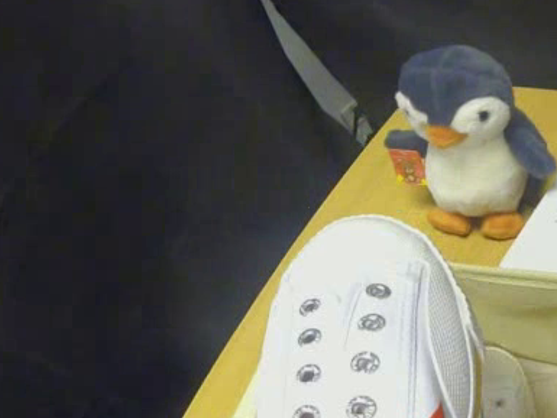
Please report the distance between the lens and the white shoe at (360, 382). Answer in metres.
approximately 0.13 m
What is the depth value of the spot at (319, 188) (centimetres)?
approximately 115 cm
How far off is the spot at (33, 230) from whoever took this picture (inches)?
approximately 32 in
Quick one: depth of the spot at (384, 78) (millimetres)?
approximately 938 mm
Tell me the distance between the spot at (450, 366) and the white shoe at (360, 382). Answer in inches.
approximately 1 in
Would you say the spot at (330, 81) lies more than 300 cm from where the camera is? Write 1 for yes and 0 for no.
0
